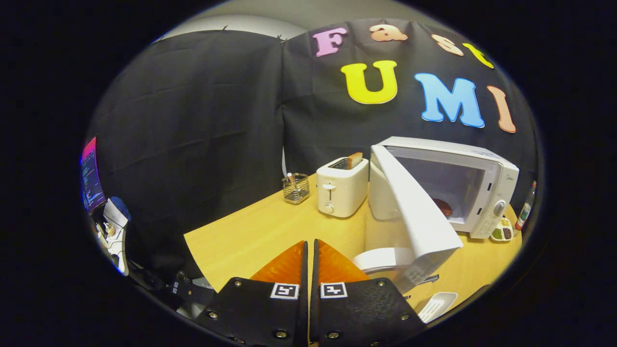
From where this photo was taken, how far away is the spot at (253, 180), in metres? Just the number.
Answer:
0.903
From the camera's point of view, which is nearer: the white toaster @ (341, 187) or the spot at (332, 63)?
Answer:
white toaster @ (341, 187)
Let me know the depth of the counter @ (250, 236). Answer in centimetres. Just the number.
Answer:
40.7
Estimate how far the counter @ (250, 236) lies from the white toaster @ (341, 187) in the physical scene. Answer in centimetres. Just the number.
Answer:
30.5
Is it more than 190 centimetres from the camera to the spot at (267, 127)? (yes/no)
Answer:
No
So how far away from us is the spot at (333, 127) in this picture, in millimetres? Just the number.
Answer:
828
